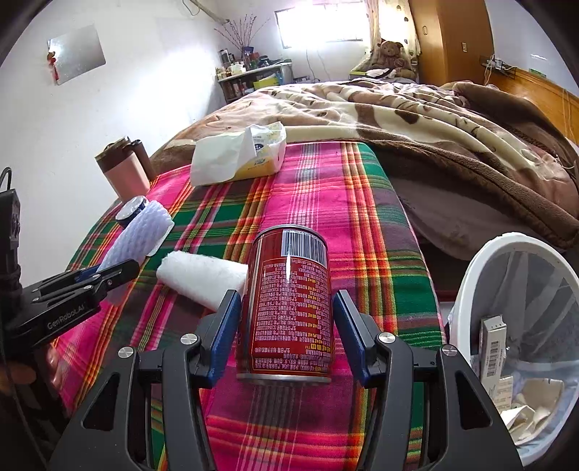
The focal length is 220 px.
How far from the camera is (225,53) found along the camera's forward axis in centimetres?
180.6

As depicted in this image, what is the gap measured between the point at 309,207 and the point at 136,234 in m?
0.184

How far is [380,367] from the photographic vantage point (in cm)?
6.6

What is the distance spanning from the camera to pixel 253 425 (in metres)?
0.107

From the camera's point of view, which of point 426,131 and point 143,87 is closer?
point 426,131

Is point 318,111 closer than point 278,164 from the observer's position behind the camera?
No

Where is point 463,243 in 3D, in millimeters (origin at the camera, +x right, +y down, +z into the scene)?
(408, 7, 386)

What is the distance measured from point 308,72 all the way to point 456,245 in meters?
2.507

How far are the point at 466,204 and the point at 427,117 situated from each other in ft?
0.948

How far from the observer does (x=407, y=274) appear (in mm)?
162

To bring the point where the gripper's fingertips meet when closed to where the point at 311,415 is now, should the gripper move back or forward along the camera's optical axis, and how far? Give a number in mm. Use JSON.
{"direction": "back", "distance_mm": 22}

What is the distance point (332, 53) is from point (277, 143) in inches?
98.71

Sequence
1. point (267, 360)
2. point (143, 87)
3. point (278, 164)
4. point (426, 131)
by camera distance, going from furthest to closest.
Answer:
1. point (143, 87)
2. point (426, 131)
3. point (278, 164)
4. point (267, 360)

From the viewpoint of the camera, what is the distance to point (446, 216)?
0.370 meters

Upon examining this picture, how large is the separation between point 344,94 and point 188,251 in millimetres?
980

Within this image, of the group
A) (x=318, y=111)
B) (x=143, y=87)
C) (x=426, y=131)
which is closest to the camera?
(x=426, y=131)

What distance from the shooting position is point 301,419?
107 millimetres

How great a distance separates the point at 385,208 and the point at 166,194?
0.358 meters

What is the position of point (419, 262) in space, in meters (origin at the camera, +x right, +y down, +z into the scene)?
(0.118, 0.020, 0.168)

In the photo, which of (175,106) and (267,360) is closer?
(267,360)

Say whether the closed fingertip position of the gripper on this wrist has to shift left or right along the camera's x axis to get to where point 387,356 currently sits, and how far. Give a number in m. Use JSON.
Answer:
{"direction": "right", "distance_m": 0.037}

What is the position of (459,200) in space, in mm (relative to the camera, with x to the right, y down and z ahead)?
(357, -82, 345)

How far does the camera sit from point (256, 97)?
1.109 meters

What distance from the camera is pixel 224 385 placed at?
131 mm

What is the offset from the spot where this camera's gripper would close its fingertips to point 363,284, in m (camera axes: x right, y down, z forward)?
(0.062, -0.001, 0.037)

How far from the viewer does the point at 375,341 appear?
2.98 inches

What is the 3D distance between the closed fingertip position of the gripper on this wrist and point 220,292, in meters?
0.065
